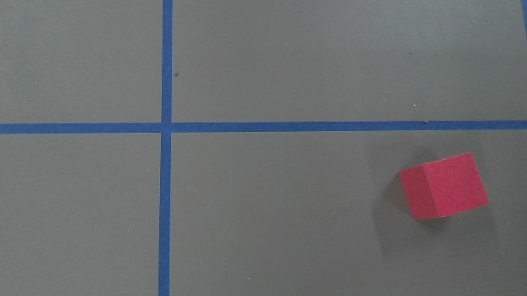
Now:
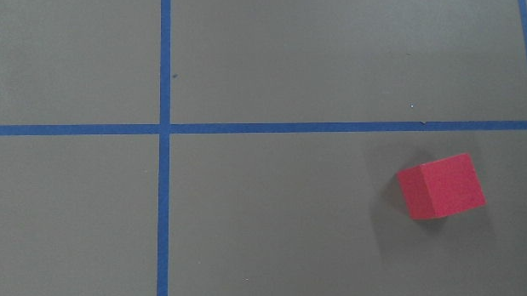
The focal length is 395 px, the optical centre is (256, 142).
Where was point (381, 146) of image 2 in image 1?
[383, 146]
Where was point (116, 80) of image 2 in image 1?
[117, 78]
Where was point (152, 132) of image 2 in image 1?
[154, 130]
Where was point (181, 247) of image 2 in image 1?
[183, 247]
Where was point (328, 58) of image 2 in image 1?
[330, 57]
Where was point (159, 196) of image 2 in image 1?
[160, 195]
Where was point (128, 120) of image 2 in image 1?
[129, 118]
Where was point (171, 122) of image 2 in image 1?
[173, 120]
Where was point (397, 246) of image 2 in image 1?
[399, 245]
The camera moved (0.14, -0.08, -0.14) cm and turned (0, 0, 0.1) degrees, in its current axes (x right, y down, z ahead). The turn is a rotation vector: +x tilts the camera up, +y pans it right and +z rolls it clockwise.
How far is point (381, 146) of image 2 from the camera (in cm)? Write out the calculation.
In image 1: (383, 146)
Lens distortion: small
Without the rotation = (383, 146) rotated by (0, 0, -0.1) degrees = (383, 146)
Disparity in x = 383 - 381 = 2 px, too small to triangulate
Depth by eye ≈ 40.9 cm
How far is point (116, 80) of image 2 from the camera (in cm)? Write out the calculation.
In image 1: (117, 78)
Lens distortion: small
Without the rotation = (117, 78) rotated by (0, 0, -0.1) degrees = (117, 78)
Disparity in y = 78 - 80 = -2 px, too small to triangulate
Depth by eye ≈ 39.9 cm
